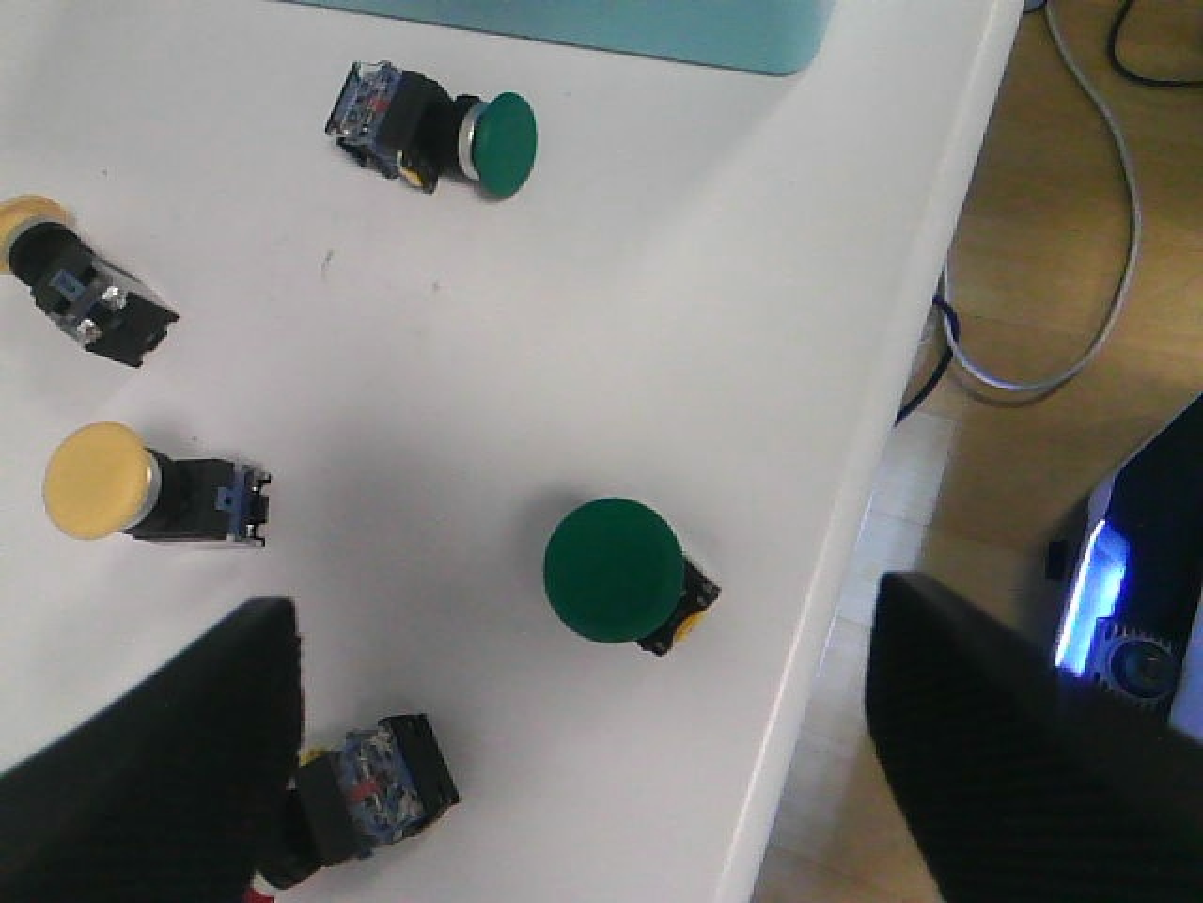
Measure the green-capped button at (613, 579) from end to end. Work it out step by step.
Real size ≈ 3.7 cm
Edges: (613, 499), (613, 642)
Apparent size = 642 − 499 = 143 px
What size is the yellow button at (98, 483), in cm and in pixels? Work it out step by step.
Real size ≈ 3.6 cm
Edges: (98, 424), (98, 537)
Apparent size = 537 − 424 = 113 px
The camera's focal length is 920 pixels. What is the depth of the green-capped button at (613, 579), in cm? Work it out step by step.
Depth = focal length × real size ÷ apparent size = 920 × 3.7 ÷ 143 = 23.8 cm
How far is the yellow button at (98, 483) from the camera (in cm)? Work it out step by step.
Depth = focal length × real size ÷ apparent size = 920 × 3.6 ÷ 113 = 29.3 cm
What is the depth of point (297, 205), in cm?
39.1
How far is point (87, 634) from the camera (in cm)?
36.7
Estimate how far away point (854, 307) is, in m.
0.320
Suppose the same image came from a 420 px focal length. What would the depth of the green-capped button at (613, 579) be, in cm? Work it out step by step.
Depth = focal length × real size ÷ apparent size = 420 × 3.7 ÷ 143 = 10.9 cm
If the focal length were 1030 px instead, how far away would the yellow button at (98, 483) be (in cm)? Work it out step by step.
Depth = focal length × real size ÷ apparent size = 1030 × 3.6 ÷ 113 = 32.8 cm
